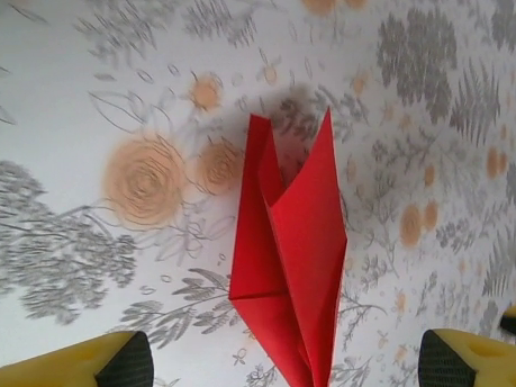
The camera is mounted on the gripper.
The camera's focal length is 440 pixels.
Input: Approach-axis distance from fingertips to the red paper at (289, 253), please. Give it in centimeters. No need to be exact. Return JSON.
Output: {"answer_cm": 12}
